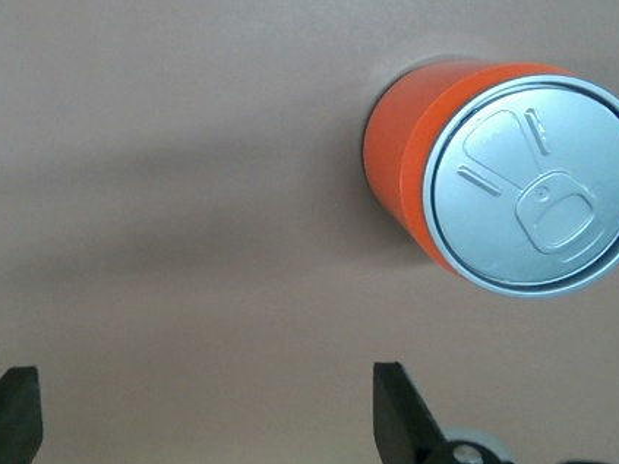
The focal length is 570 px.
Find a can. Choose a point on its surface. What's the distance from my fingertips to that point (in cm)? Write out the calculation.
Where the fingertips would meet: pixel (207, 372), depth: about 16.4 cm
Can: pixel (512, 167), depth: about 40.8 cm
Ahead = object depth - fingertip depth = 40.8 - 16.4 = 24.4 cm
Right of the fingertips: about 20.5 cm
Down from the fingertips: about -5.9 cm
Total distance = sqrt(ahead^2 + right^2 + down^2) = sqrt(24.4^2 + 20.5^2 + (-5.9)^2) = 32.4 cm
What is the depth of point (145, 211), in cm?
62.3
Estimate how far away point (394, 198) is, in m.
0.487
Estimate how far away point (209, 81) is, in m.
0.594
